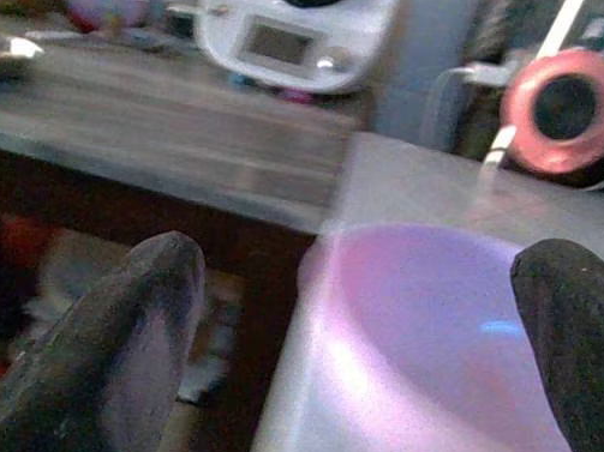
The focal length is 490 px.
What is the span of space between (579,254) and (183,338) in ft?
0.238

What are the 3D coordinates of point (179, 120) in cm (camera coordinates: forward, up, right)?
(50.5, 10.8, -12.5)

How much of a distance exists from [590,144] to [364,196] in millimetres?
360

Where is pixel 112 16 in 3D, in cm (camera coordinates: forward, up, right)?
(83.7, 35.4, -31.9)

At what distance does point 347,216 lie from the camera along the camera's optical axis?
37.1 cm

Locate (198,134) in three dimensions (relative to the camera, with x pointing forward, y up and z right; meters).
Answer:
(0.479, 0.089, -0.100)

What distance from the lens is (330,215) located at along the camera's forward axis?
1.216 feet

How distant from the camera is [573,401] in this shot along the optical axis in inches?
2.96

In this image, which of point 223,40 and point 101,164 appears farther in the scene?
point 223,40

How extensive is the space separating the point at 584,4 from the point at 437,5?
342 millimetres

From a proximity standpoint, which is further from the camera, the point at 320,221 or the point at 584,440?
the point at 320,221

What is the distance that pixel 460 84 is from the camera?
2.838 ft

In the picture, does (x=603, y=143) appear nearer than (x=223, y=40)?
Yes

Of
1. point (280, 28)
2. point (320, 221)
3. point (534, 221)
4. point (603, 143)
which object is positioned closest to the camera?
point (320, 221)

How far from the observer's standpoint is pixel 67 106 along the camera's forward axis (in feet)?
1.530

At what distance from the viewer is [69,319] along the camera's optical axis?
67 mm

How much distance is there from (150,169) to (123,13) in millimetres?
596

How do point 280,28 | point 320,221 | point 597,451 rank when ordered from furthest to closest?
point 280,28 > point 320,221 > point 597,451

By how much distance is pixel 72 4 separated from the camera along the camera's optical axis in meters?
0.839

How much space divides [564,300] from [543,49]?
0.678 m

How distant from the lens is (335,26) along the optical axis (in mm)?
738

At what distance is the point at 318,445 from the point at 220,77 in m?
0.671

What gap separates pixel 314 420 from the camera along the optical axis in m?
0.186
